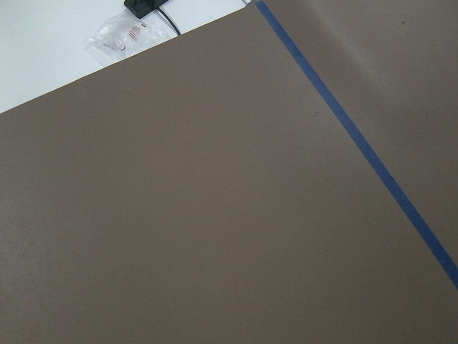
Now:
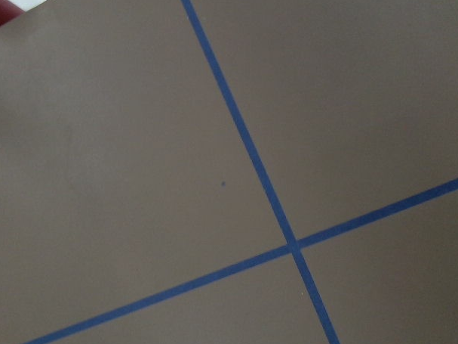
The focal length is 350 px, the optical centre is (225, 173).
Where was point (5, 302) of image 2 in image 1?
out of view
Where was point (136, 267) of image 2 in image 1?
out of view
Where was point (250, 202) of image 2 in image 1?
out of view
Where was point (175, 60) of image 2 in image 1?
out of view
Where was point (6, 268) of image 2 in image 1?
out of view
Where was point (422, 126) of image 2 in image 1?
out of view
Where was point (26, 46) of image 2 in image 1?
out of view
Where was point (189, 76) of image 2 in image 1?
out of view
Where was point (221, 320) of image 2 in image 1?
out of view
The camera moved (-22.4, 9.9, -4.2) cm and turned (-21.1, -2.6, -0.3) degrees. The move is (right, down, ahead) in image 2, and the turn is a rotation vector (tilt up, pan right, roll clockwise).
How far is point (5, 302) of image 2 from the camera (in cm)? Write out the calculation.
Match in image 1: out of view, so can't triangulate
Estimated depth: about 43.2 cm
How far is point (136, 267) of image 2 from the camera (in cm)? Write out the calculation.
Match in image 1: out of view, so can't triangulate
Estimated depth: about 40.4 cm
